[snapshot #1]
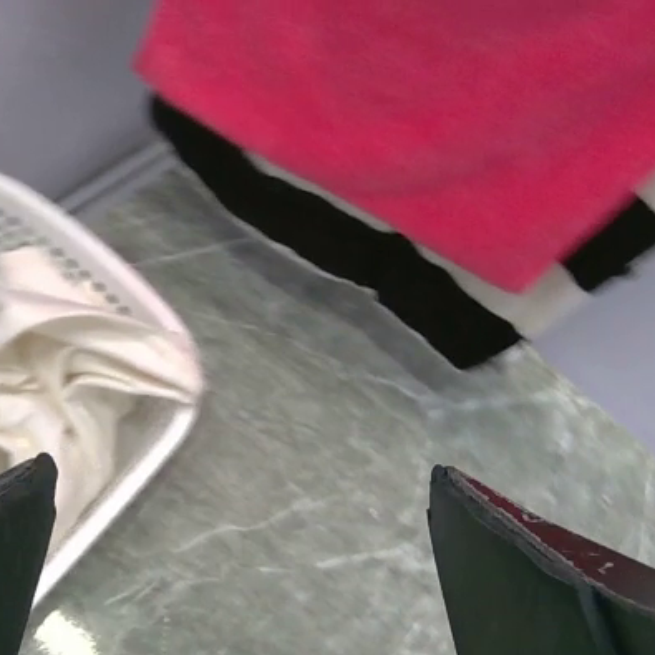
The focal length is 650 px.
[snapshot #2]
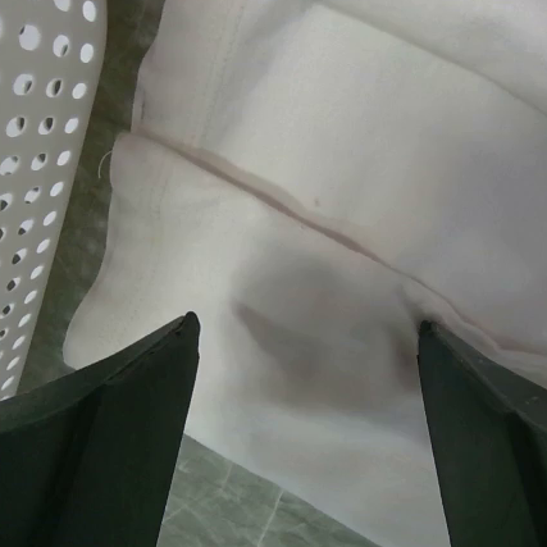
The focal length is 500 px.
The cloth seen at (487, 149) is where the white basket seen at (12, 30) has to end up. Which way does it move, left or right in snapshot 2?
right
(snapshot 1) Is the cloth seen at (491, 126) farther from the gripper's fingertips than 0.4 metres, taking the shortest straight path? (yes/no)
no
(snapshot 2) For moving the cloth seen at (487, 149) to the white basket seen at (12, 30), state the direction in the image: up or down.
up
